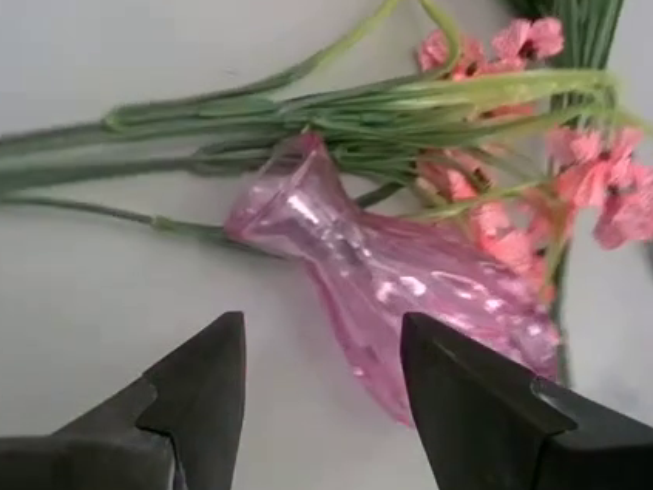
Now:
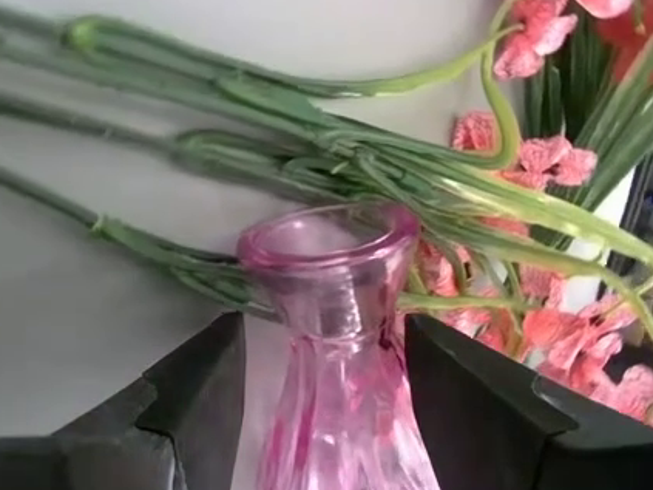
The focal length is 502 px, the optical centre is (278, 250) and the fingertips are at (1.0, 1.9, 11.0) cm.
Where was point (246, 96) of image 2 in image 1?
[219, 114]
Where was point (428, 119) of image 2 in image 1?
[392, 57]
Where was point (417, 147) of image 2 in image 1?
[357, 91]
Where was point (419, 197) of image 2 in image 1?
[392, 125]
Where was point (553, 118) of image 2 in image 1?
out of view
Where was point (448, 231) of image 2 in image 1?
[439, 140]
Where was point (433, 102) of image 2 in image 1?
[389, 43]
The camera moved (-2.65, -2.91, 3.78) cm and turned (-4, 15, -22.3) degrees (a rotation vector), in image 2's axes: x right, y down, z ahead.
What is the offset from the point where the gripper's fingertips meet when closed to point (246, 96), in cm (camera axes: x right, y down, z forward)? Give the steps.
Match in image 1: (219, 114)
Lens distortion: small
Corrected for the turn = (219, 114) rotated by (4, -15, 22.3) degrees = (148, 28)
Disparity in x = 148 − 246 = -98 px
Pixels from centre = 148 − 278 = -130 px
Depth = (focal length × move right − pixels from centre × move ahead) ÷ disparity = (502 × (-2.65) − (-130) × 3.78) ÷ (-98) = (-1330.3 − (-491.4)) ÷ (-98) = -838.9 ÷ (-98) = 8.6 cm
Right of the camera = (x − centre x) × depth ÷ focal length = (246 − 278) × 8.6 ÷ 502 = -0.5 cm
Down from the camera = (y − centre y) × depth ÷ focal length = (96 − 250) × 8.6 ÷ 502 = -2.6 cm
From the fingertips = (right, down, depth) − fingertips = (-0.5, -2.6, 8.6) − (1.0, 1.9, 11.0) = (-1.5, -4.5, -2.4) cm
Between the fingers? no
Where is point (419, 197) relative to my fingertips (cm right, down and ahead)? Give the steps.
Match in image 1: (392, 125)
Lens distortion: small
Corrected for the turn = (392, 125) rotated by (4, -15, 22.3) degrees = (307, 120)
Disparity in x = 307 − 419 = -112 px
Pixels from centre = 307 − 278 = 29 px
Depth = (focal length × move right − pixels from centre × move ahead) ÷ disparity = (502 × (-2.65) − 29 × 3.78) ÷ (-112) = (-1330.3 − 109.62) ÷ (-112) = -1439.92 ÷ (-112) = 12.9 cm
Right of the camera = (x − centre x) × depth ÷ focal length = (419 − 278) × 12.9 ÷ 502 = 3.6 cm
Down from the camera = (y − centre y) × depth ÷ focal length = (197 − 250) × 12.9 ÷ 502 = -1.4 cm
From the fingertips = (right, down, depth) − fingertips = (3.6, -1.4, 12.9) − (1.0, 1.9, 11.0) = (2.6, -3.3, 1.9) cm
Between the fingers? no
